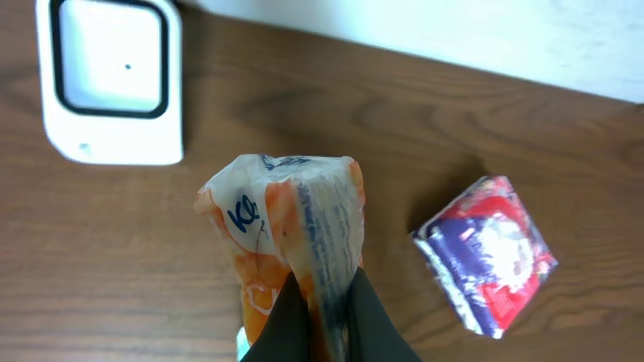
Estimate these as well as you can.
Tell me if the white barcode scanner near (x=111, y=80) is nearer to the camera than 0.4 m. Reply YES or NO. YES
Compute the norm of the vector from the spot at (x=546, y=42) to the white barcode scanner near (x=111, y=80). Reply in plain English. Best guess: 0.466 m.
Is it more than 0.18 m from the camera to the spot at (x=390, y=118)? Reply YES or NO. YES
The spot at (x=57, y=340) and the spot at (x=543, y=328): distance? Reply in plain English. approx 0.536 m
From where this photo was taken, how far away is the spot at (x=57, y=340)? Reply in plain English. 0.258 m or so.
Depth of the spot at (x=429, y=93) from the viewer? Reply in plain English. Somewhere near 0.422 m.
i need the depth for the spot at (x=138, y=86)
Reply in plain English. About 0.241 m.
